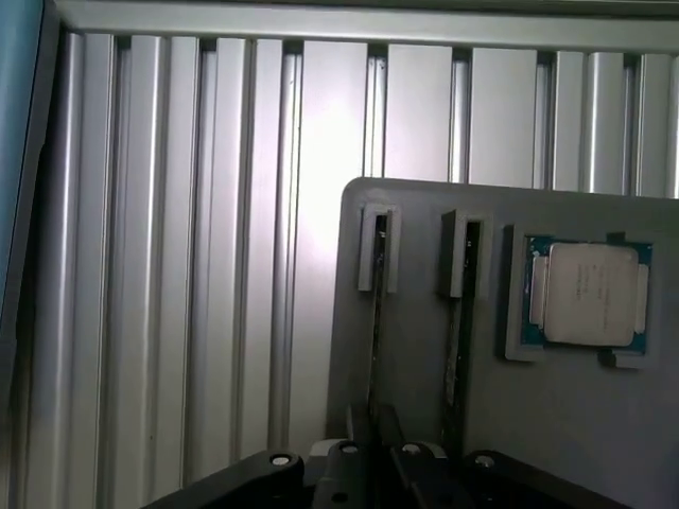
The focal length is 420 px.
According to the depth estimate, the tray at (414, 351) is 182 mm from the camera.
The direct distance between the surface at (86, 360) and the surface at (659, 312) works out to 254 mm.
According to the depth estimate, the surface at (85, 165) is 196 mm from the camera.
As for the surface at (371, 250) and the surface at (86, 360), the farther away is the surface at (86, 360).
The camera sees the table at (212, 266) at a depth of 194 mm.
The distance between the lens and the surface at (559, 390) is 181 mm.
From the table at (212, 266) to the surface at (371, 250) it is 78 mm.
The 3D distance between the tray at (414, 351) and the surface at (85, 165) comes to 175 mm.
